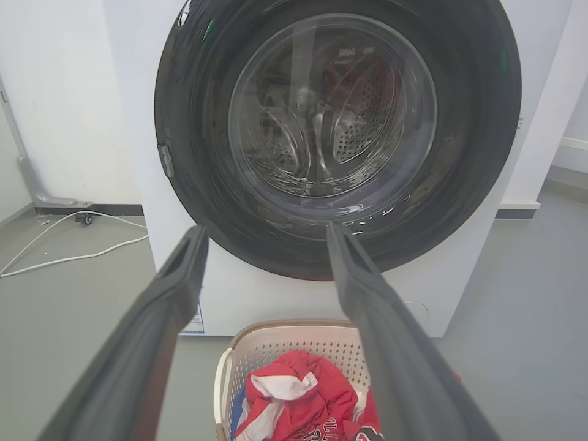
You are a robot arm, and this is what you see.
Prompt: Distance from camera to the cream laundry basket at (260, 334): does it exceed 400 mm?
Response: yes

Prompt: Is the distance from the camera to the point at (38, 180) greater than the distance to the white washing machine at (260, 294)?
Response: yes

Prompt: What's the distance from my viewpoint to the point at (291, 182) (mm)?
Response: 528 mm

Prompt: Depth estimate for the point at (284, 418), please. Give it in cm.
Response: 47.8 cm

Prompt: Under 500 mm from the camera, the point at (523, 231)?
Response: no

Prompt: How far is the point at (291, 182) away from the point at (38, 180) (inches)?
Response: 44.0 in

